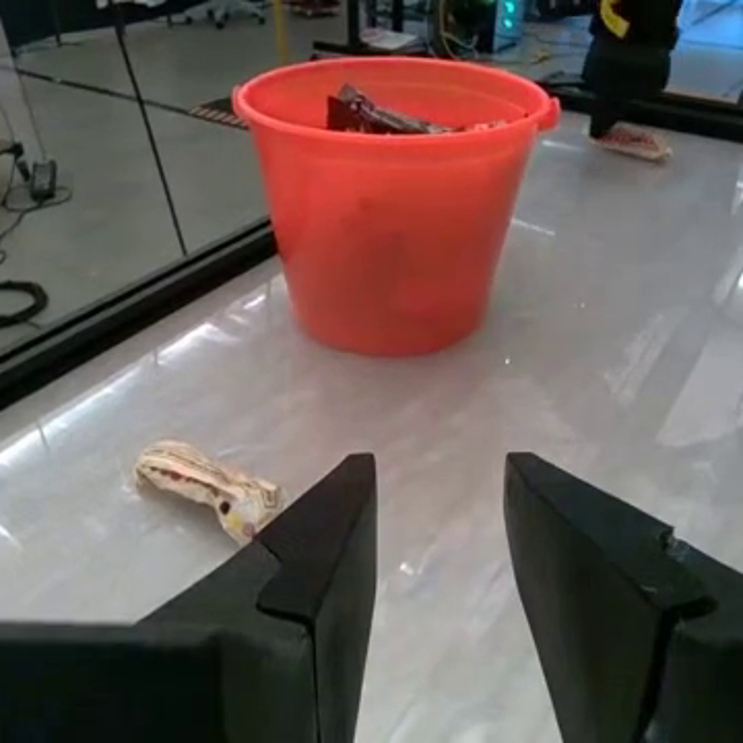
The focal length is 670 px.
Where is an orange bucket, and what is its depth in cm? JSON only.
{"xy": [405, 197], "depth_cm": 29.8}
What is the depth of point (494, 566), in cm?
26.0
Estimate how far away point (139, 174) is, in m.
2.82
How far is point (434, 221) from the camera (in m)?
0.31
